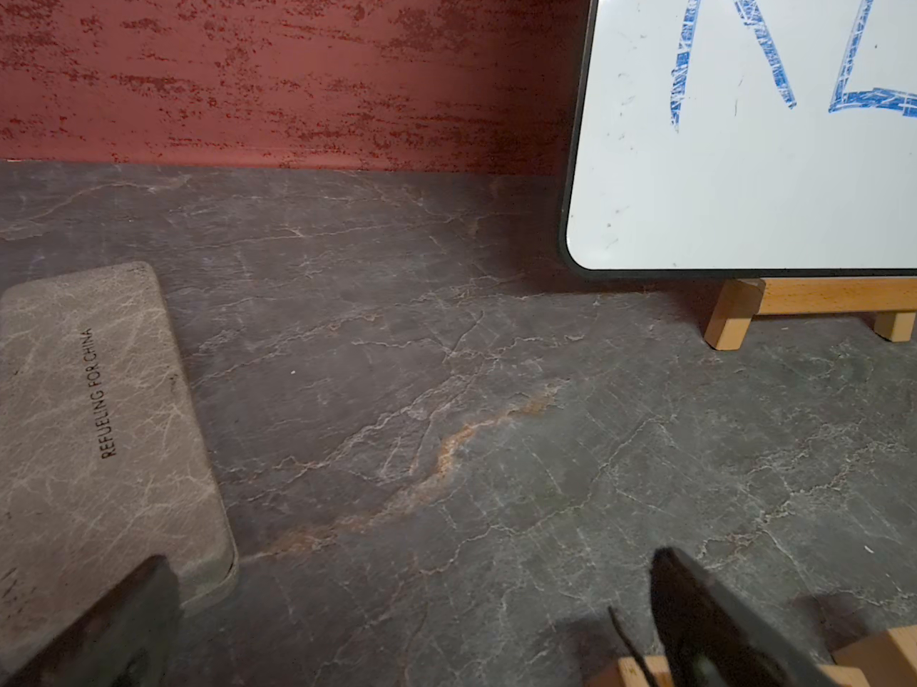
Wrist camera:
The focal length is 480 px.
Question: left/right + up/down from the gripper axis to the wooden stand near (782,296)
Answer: Right: 21.6 centimeters, then down: 3.5 centimeters

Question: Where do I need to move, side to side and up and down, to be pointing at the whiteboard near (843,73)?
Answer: Right: 24.5 centimeters, then up: 7.4 centimeters

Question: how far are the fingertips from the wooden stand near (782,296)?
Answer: 29.0 centimeters

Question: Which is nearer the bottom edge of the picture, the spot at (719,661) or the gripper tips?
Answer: The spot at (719,661)

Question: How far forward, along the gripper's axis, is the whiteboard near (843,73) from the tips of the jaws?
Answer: 23.6 centimeters

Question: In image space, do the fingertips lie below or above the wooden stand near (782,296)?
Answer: Below

